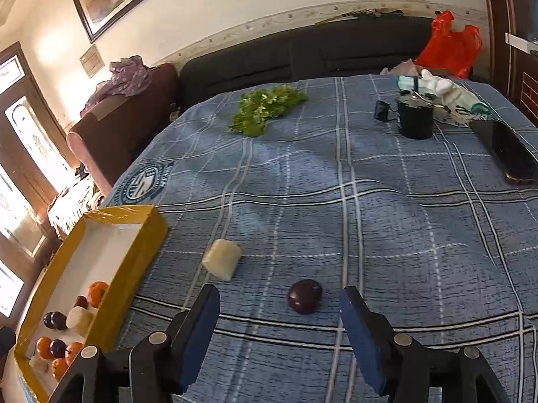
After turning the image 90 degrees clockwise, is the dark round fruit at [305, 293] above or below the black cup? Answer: Above
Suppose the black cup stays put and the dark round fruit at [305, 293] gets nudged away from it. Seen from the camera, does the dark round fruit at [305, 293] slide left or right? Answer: Left
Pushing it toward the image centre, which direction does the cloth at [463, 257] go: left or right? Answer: Left
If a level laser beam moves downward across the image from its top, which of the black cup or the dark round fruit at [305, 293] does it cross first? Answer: The black cup
